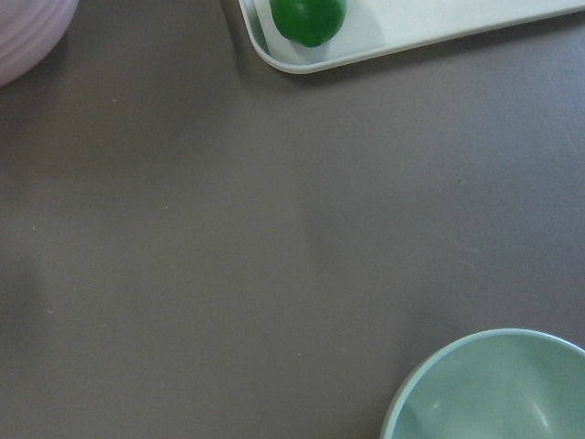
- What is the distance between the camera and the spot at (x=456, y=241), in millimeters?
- In camera coordinates, the spot at (x=456, y=241) has a depth of 271 mm.
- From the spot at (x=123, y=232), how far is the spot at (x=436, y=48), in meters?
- The real-world distance between the spot at (x=123, y=232) and the spot at (x=436, y=48) is approximately 0.246 m.
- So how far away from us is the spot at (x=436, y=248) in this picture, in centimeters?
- The spot at (x=436, y=248) lies at roughly 26.9 cm from the camera.
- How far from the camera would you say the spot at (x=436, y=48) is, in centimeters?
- The spot at (x=436, y=48) is at a depth of 30.1 cm.
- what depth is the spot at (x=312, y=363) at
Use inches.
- From where the picture was taken, the spot at (x=312, y=363) is about 9.8 in away.
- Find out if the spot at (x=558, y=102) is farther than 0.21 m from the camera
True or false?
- True
